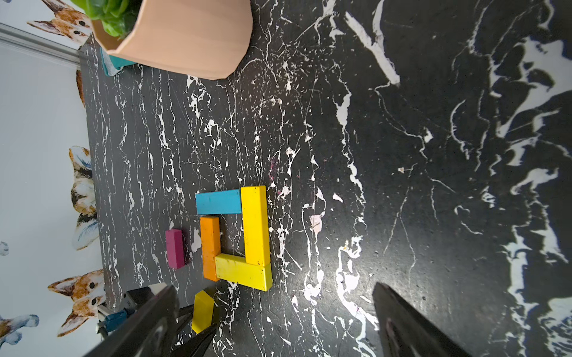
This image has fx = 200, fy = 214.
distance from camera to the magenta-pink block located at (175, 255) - 0.342 metres
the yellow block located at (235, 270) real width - 0.031 metres
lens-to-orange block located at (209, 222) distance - 0.290 metres
